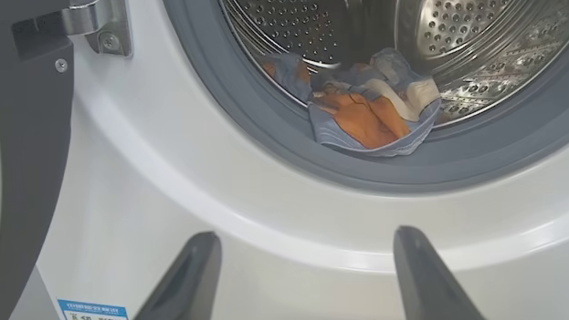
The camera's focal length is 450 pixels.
Please estimate how far the clothes at (x=371, y=113) lies from the spot at pixel (x=193, y=64). Give it in metres. Around 0.15 m, point to point.
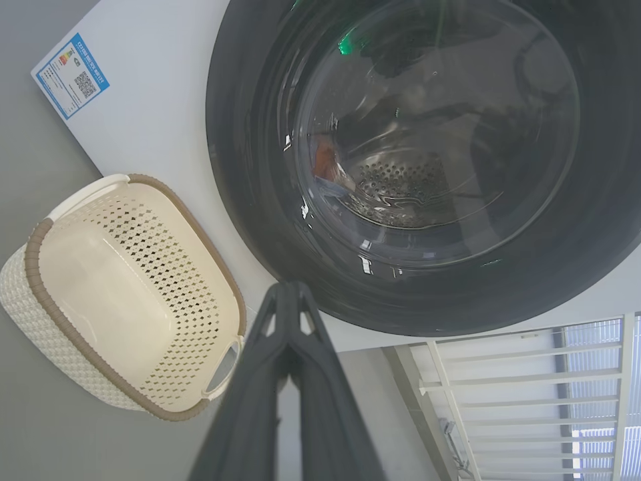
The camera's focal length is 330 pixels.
Please estimate how far the spot at pixel (x=249, y=42) lies from the door at (x=244, y=168). Give it in metres. Around 0.13 m, point to point.
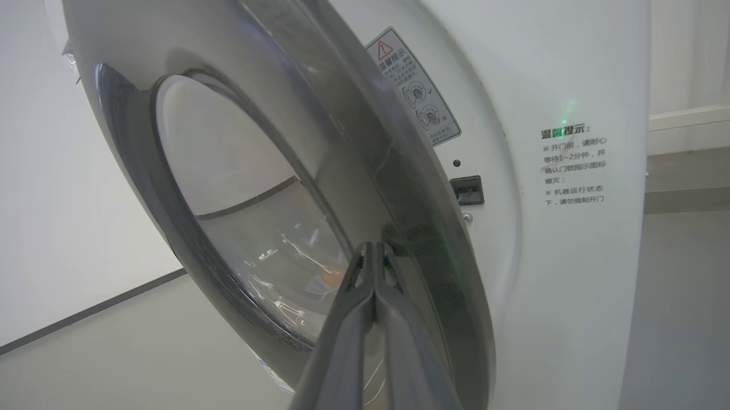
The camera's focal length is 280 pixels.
Please estimate how far the warning sticker at (x=413, y=86) lies from the spot at pixel (x=465, y=106). Give it in metres. Around 0.03 m, point to point.
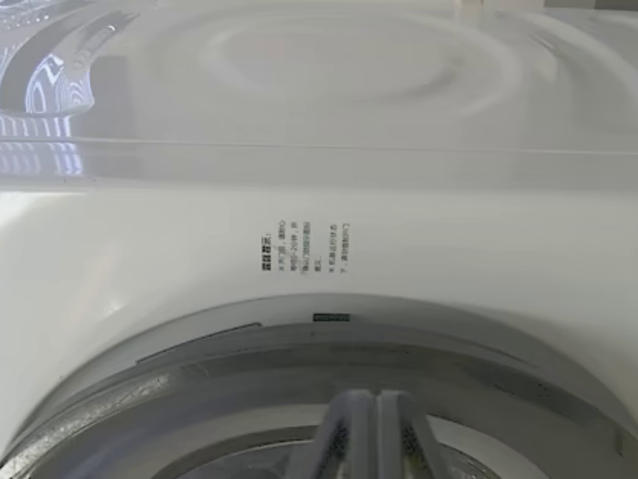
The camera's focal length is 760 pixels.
Please estimate how far the spot at pixel (x=135, y=147) lies from the machine at (x=444, y=215). Give it in metres. Around 0.16 m, point to point.
